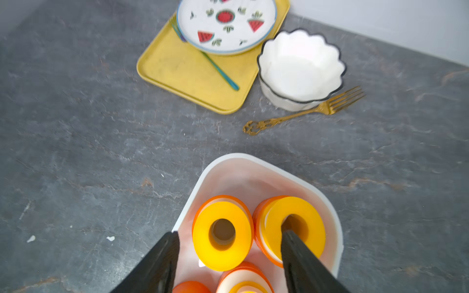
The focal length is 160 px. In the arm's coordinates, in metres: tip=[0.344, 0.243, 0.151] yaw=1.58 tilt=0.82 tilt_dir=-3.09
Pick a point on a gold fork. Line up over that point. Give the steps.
Gold fork: pixel (304, 114)
Spot straight below the gripper: (234, 227)
Error right in the picture ≈ 0.121 m
Error up in the picture ≈ 0.162 m
Picture right, in the arm's axes = (cos(yaw), sin(yaw)) = (cos(1.58), sin(1.58)) = (-0.009, 1.000)
Picture up, in the arm's axes = (-sin(yaw), cos(yaw)) = (-1.000, -0.009)
Move = error right * picture right + error up * picture up = 0.121 * (-0.009, 1.000) + 0.162 * (-1.000, -0.009) = (-0.163, 0.120) m
Goal = tip + move = (0.344, 0.243) + (-0.163, 0.120) = (0.181, 0.363) m
Distance to move = sqrt((-0.163)^2 + 0.120^2) = 0.202 m
Already lined up (within 0.02 m)? 0.202 >= 0.02, so no
